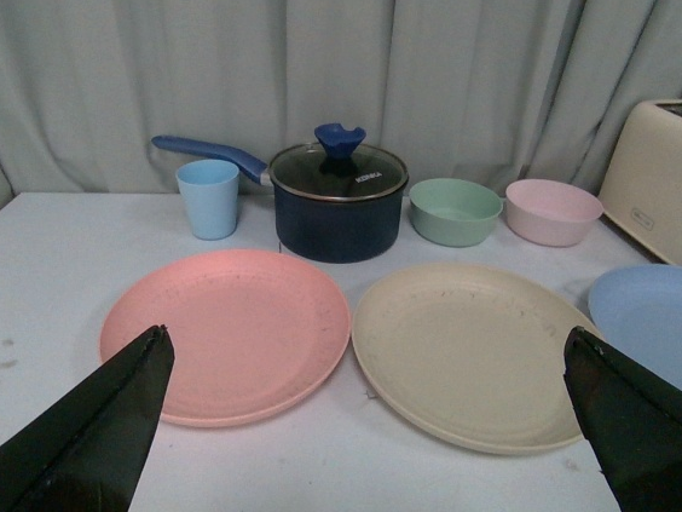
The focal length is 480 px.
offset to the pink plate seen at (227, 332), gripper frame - 9.1 cm left, 24.9 cm down, 27.5 cm forward
